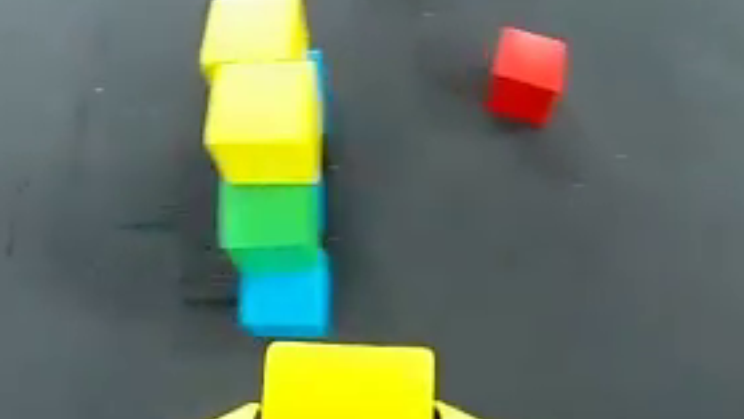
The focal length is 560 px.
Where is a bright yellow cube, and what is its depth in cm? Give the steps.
Position in the image: (254, 25)
Endpoints: (204, 39), (304, 22)
Span in pixels = √((304 − 204)² + (39 − 22)²) = 101 px
Physical span ≈ 3.5 cm
Depth = focal length × physical span / span in pixels = 560 × 3.5 / 101 = 19.4 cm
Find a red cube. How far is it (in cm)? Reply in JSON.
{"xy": [526, 78], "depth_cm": 24.2}
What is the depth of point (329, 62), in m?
0.285
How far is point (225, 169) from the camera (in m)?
0.182
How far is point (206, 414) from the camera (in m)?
0.220
